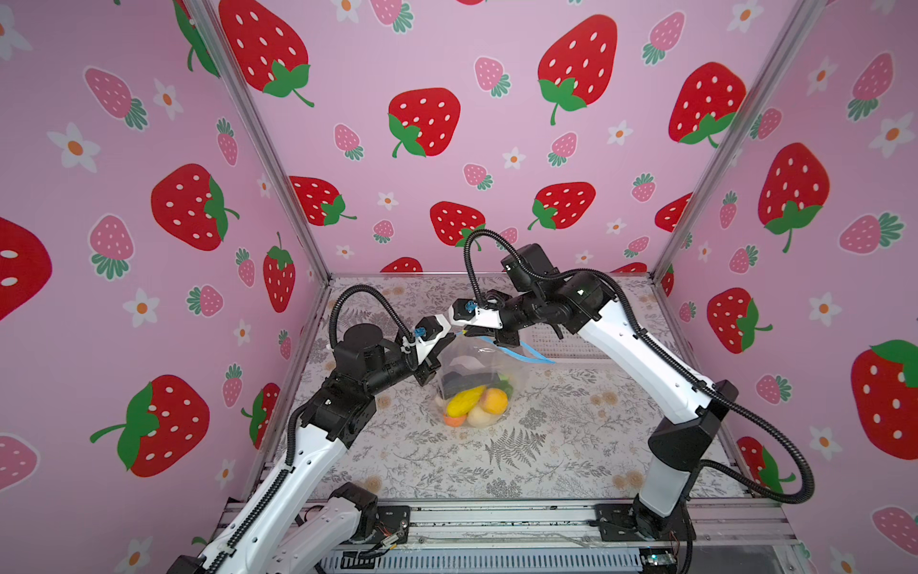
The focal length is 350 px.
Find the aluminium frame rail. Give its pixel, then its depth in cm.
(444, 539), 74.3 cm
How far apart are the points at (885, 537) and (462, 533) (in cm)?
73.5
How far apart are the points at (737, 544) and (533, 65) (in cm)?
113.0
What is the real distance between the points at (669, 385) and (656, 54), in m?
0.75
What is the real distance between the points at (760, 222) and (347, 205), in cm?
109.5
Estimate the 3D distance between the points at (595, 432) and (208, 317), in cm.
92.8
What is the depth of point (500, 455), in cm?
85.5
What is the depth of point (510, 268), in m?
0.56
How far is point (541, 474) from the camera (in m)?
0.82
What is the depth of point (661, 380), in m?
0.46
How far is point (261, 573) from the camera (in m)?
0.41
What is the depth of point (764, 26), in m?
0.73
